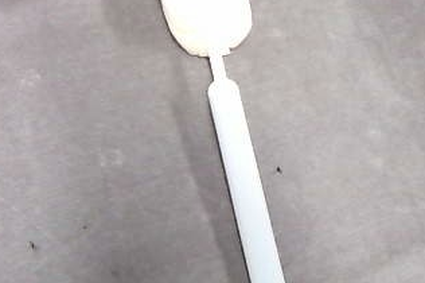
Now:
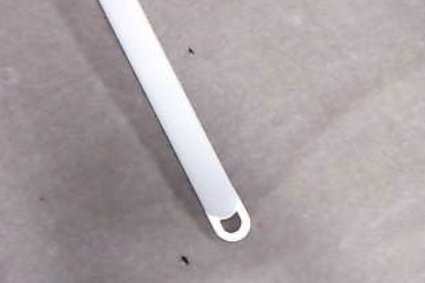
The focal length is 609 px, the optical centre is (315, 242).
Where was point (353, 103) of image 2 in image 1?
[414, 247]
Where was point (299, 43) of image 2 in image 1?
[376, 184]
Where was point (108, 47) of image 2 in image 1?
[207, 151]
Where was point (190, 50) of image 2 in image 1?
[278, 169]
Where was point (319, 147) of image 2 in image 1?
[375, 282]
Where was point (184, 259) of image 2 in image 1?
out of view
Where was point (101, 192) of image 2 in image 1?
[169, 278]
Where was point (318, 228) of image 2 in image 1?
out of view
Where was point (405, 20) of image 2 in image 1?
out of view
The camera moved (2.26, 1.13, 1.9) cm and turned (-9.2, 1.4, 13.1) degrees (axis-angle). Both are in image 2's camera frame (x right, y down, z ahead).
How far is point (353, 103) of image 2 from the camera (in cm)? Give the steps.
Same point in image 1: (414, 247)
Lens distortion: small
With the camera's turn undone = (414, 247) rotated by (9.2, -1.4, -13.1) degrees = (388, 128)
Parallax in x = 388 − 353 = 35 px
Pixels from centre = 388 − 315 = 73 px
Depth = (focal length × move right − pixels from centre × move ahead) / parallax = (609 × 2.26 − 73 × 1.9) / 35 = (1376.34 − 138.7) / 35 = 1237.64 / 35 = 35.4 cm
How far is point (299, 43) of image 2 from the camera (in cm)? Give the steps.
Same point in image 1: (376, 184)
Lens distortion: small
With the camera's turn undone = (376, 184) rotated by (9.2, -1.4, -13.1) degrees = (336, 73)
Parallax in x = 336 − 299 = 37 px
Pixels from centre = 336 − 315 = 21 px
Depth = (focal length × move right − pixels from centre × move ahead) / parallax = (609 × 2.26 − 21 × 1.9) / 37 = (1376.34 − 39.9) / 37 = 1336.44 / 37 = 36.1 cm
